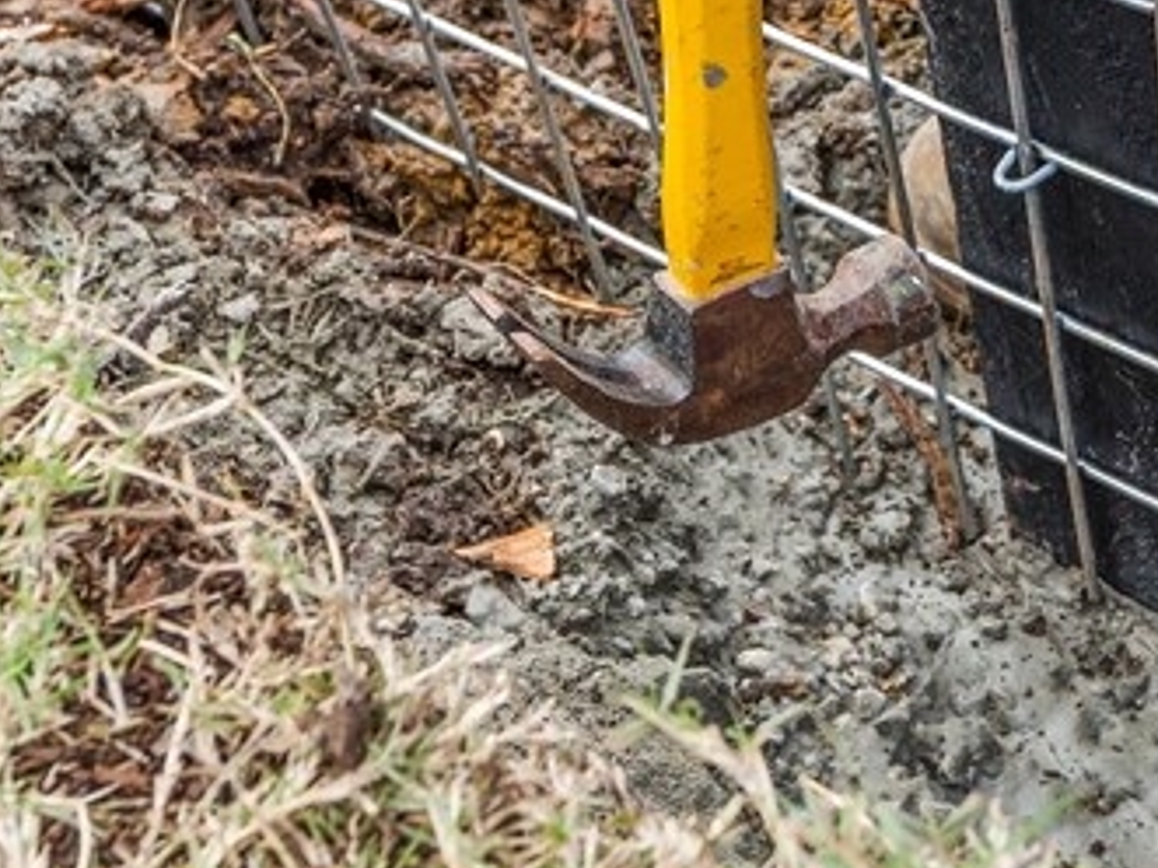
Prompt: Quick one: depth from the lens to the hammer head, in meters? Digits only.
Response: 1.35

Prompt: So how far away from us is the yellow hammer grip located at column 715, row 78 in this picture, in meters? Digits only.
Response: 1.28

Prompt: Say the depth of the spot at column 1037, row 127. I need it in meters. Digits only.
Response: 1.37

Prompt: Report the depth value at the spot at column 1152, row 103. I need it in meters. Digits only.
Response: 1.33

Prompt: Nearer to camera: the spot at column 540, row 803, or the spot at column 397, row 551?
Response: spot at column 540, row 803

